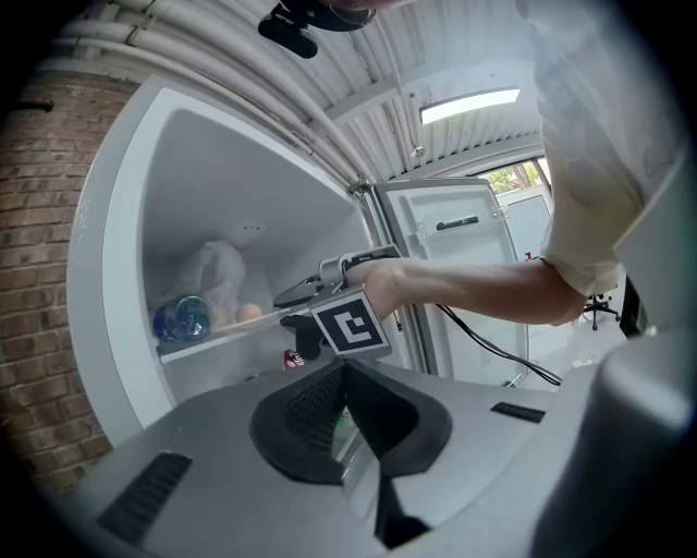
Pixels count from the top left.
A string stretched from pixel column 377, row 135 to pixel column 224, row 234 would measure 234 centimeters.
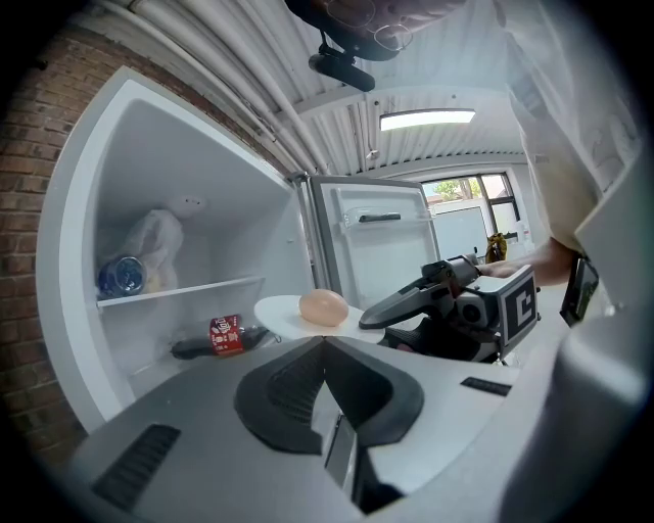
A string stretched from pixel column 425, row 174 to pixel column 447, row 147 would measure 76 centimeters.
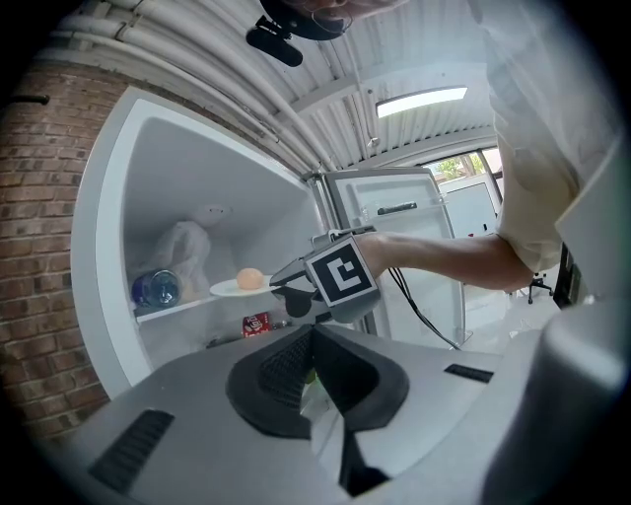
A string stretched from pixel column 191, row 208 to pixel column 391, row 280 would measure 55 centimeters.
